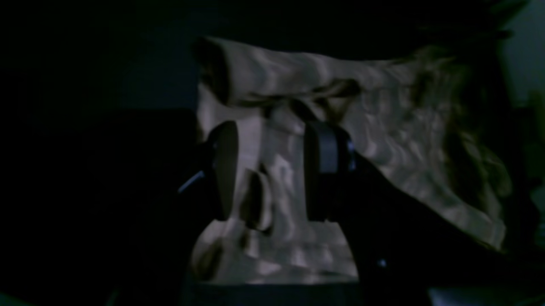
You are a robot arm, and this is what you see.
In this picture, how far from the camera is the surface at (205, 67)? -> 202 millimeters
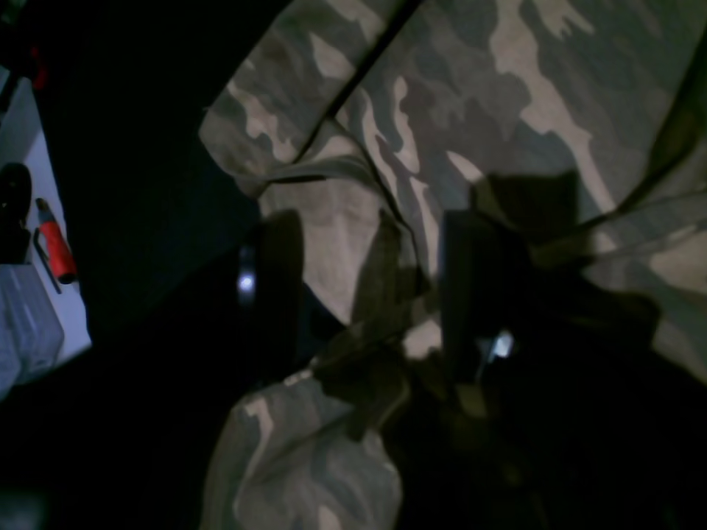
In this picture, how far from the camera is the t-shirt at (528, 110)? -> 158 millimeters
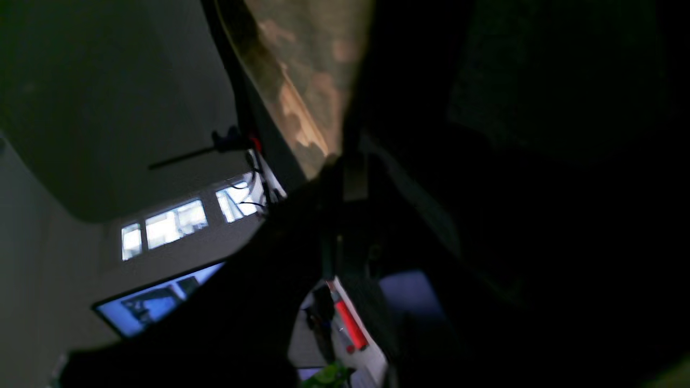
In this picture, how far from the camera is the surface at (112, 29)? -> 543 millimeters
